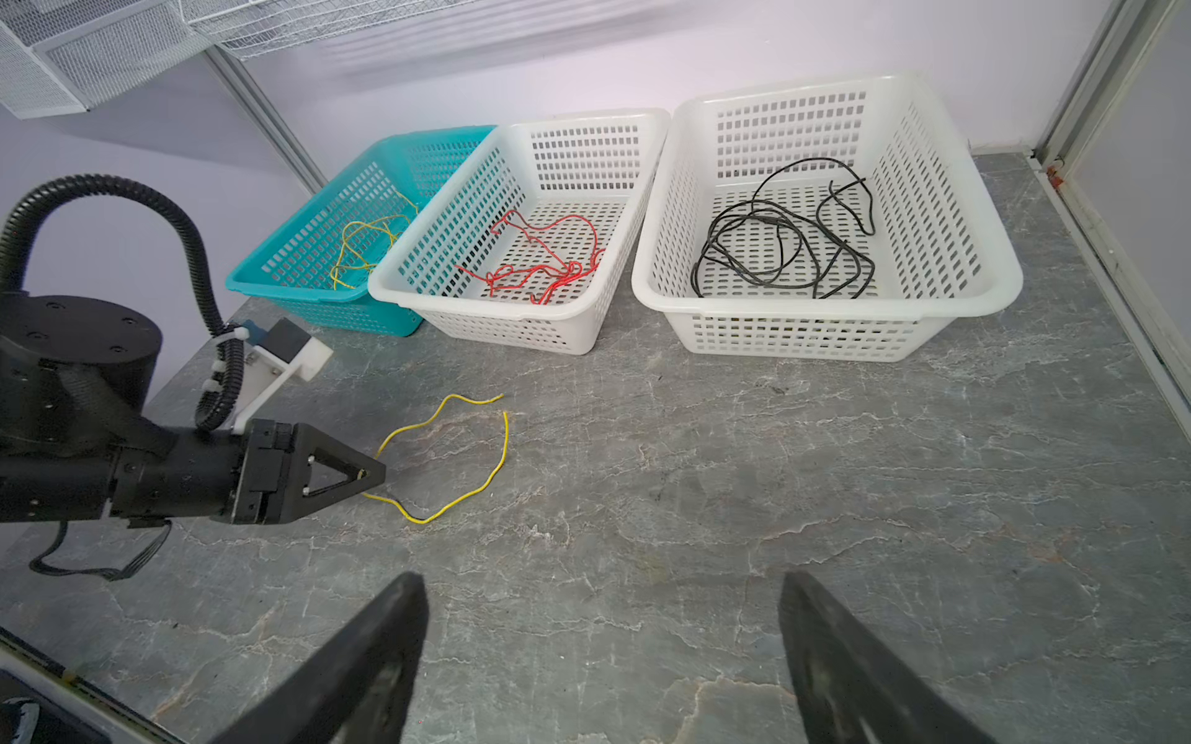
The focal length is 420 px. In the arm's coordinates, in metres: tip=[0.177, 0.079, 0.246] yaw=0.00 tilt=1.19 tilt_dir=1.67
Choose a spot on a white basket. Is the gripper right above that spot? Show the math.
White basket: at (940, 252)
Spot straight below the gripper: (683, 688)
Error right in the picture ≈ 0.251 m
Error up in the picture ≈ 0.262 m
Picture right, in the arm's axes = (cos(yaw), sin(yaw)) = (cos(0.00), sin(0.00)) = (1.000, 0.000)
Picture up, in the arm's axes = (-sin(yaw), cos(yaw)) = (0.000, 1.000)
Move = error right × picture right + error up × picture up = 0.251 × (1.000, 0.000) + 0.262 × (0.000, 1.000) = (0.251, 0.262) m
Goal = tip + move = (0.177, 0.079) + (0.251, 0.262) = (0.428, 0.341) m
Length of the move = √(0.251² + 0.262²) = 0.363 m
Lined up (within 0.02 m)? 0.363 ≥ 0.02, so no
